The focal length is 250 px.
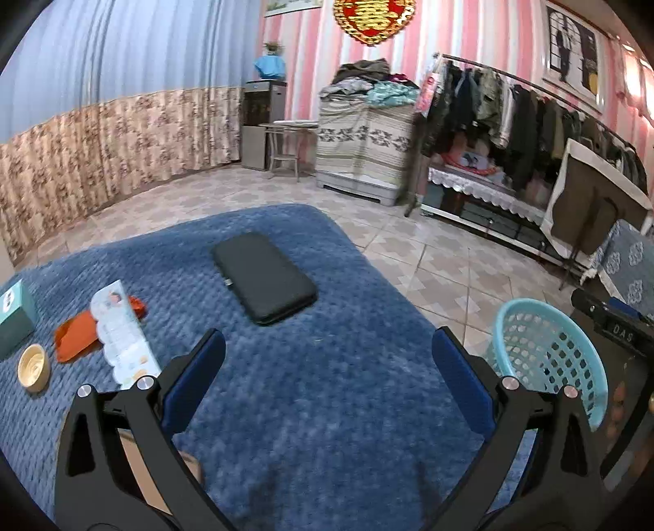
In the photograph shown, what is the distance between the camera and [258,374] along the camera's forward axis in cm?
19.6

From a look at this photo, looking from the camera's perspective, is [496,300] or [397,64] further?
[397,64]

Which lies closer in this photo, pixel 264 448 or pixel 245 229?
pixel 264 448

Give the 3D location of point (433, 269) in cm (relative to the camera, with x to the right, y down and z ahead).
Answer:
(56.9, 4.9, 127.6)

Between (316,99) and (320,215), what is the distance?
2392mm

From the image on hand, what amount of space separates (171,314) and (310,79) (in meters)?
2.737

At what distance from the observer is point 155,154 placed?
1859 millimetres

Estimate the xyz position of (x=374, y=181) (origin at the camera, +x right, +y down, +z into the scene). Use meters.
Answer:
(0.373, -0.626, 1.914)

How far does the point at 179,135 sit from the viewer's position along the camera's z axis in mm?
1989

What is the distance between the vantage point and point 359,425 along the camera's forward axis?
16.6 centimetres

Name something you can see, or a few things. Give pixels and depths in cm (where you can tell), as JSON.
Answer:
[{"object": "clothes rail", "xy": [512, 76]}, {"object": "black case", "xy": [263, 277], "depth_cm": 28.3}, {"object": "blue blanket", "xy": [306, 388], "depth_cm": 19.2}]

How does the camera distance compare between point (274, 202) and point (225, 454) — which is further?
point (274, 202)

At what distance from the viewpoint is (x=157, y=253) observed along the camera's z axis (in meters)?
0.306

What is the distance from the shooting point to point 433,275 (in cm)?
122.9

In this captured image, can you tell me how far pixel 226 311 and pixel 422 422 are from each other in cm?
21.8

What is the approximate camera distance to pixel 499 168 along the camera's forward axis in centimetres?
169.7

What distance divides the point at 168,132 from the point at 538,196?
3.462m

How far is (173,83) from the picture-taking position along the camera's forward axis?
1.604 metres
